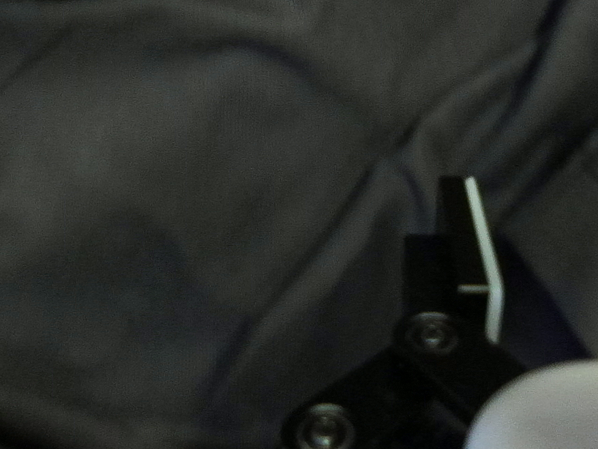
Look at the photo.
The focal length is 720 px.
| camera depth of the spot at pixel (348, 69) | 6.7 inches |
| the spot at pixel (140, 220) depth estimate | 6.8 inches |
| measured depth of the spot at pixel (399, 92) | 6.9 inches |
